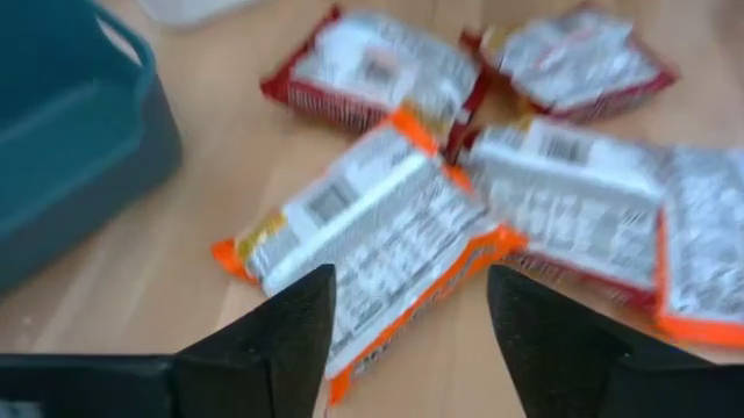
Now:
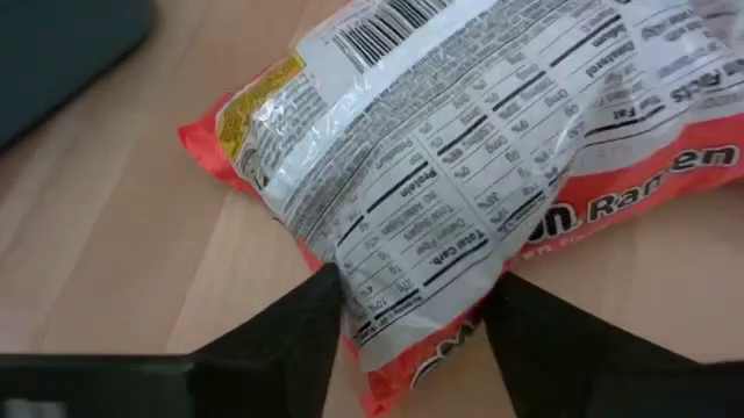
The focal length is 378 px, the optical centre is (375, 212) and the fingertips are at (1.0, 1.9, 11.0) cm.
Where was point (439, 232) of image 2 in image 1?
[360, 302]
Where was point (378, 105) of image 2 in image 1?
[327, 244]
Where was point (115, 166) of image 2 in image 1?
[158, 254]
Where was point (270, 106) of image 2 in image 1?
[268, 240]
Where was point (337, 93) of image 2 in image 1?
[306, 236]
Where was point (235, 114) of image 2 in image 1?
[247, 241]
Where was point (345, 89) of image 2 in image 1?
[310, 235]
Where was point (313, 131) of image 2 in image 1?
[292, 255]
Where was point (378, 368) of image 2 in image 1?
[334, 376]
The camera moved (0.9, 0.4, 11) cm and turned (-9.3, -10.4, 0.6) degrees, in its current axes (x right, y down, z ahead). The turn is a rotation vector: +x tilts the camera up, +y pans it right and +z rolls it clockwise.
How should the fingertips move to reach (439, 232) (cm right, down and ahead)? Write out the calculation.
Match in image 1: (360, 302)
Lens distortion: too large to triangulate
Depth by eye ≈ 8.4 cm
Right of the camera = (x - centre x) * depth / focal length = (439 - 375) * 8.4 / 378 = 1.4 cm
Down from the camera = (y - centre y) * depth / focal length = (232 - 212) * 8.4 / 378 = 0.4 cm
Offset = (right, down, depth) - fingertips = (1.4, 0.4, 8.4) - (1.0, 1.9, 11.0) = (0.4, -1.5, -2.6) cm
Would the fingertips close on that exact spot? no
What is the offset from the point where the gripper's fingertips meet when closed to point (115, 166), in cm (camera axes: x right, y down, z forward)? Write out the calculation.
Match in image 1: (158, 254)
Lens distortion: small
Corrected for the turn = (158, 254) rotated by (9.3, 10.4, -0.6) degrees = (242, 193)
Shift in x = 242 - 115 = 127 px
Pixels from centre = 242 - 375 = -133 px
Depth = (focal length * move right - pixels from centre * move ahead) / shift = (378 * 0.9 - (-133) * 11) / 127 = (340.2 - (-1463)) / 127 = 1803.2 / 127 = 14.2 cm
Right of the camera ≈ -9.9 cm
Down from the camera ≈ -1.8 cm
Offset = (right, down, depth) - fingertips = (-9.9, -1.8, 14.2) - (1.0, 1.9, 11.0) = (-10.9, -3.7, 3.2) cm
Would the fingertips close on that exact spot? no
